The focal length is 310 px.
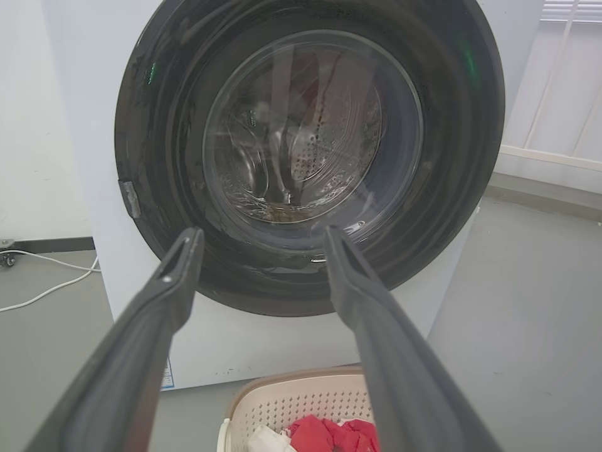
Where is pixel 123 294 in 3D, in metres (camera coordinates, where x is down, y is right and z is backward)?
(0.105, -0.269, -0.445)

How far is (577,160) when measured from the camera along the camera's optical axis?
1466 mm

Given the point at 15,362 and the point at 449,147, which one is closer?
the point at 449,147

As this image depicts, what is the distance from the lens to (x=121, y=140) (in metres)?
0.321

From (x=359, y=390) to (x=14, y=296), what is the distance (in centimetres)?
94.6

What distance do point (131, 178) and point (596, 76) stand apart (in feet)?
6.032

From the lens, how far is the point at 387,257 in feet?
1.662

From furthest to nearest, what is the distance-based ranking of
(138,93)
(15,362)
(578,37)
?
(578,37) → (15,362) → (138,93)

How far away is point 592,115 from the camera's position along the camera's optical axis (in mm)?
1389

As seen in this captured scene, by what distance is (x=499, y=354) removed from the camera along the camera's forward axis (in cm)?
74.7

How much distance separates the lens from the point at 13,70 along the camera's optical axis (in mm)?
699

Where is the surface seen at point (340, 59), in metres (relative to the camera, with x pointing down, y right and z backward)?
(-0.206, 0.049, -0.379)

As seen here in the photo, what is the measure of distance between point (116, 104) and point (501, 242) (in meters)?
1.303

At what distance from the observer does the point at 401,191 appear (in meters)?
0.477

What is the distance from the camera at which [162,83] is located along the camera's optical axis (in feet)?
1.012

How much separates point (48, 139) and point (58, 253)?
39.4cm

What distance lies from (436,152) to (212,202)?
1.040 feet

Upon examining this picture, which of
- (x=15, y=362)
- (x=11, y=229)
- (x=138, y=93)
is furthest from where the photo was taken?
(x=11, y=229)

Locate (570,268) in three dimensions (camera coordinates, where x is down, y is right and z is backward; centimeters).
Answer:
(13.9, 88.6, -106.6)

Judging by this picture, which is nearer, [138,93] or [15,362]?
[138,93]

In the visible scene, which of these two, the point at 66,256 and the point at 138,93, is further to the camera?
the point at 66,256

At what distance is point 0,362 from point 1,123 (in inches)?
24.95

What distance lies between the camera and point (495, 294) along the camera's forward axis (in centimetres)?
93.6
